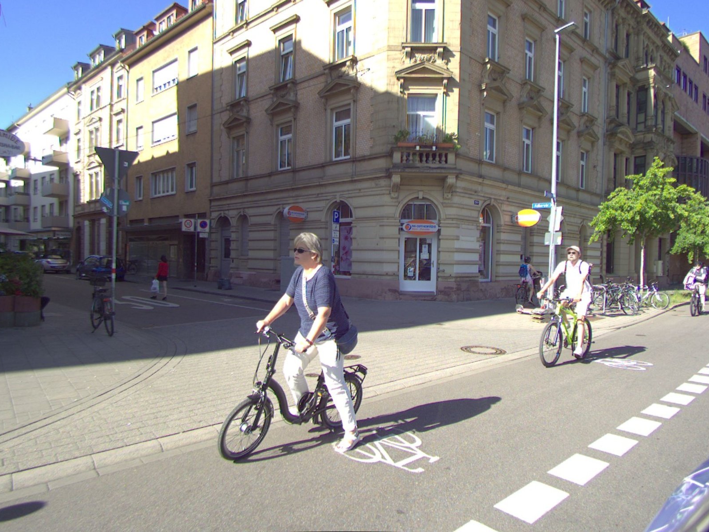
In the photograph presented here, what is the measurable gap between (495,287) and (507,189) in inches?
155

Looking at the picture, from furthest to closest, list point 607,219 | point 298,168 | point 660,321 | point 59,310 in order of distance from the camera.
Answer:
point 607,219 > point 298,168 > point 660,321 > point 59,310

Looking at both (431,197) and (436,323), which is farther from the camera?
(431,197)

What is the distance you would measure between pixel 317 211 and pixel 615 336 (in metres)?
11.9

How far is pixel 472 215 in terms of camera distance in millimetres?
16712

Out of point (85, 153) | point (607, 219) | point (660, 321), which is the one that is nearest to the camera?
point (660, 321)

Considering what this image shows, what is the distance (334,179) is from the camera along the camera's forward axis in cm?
1767

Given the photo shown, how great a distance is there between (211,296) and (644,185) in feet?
65.5

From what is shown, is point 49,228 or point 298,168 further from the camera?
point 49,228

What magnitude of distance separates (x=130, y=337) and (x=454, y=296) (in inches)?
437

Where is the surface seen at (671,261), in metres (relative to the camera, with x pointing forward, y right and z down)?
(32.70, 23.22, -0.34)

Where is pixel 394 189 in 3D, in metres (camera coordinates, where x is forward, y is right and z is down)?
(16.08, 1.47, -2.69)

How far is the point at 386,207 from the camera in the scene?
1621cm

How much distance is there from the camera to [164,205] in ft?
89.0

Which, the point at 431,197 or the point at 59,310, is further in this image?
the point at 431,197

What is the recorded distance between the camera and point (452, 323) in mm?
11105

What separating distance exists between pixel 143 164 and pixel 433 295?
22.5m

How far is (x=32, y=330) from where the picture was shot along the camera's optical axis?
8.52 metres

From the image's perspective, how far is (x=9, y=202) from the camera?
4704cm

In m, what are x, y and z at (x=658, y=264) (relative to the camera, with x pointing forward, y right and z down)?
(30.13, 20.53, -0.10)

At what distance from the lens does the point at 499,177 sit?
58.7ft

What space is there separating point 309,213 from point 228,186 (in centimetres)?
634

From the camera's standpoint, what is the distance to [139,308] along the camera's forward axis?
13230 mm
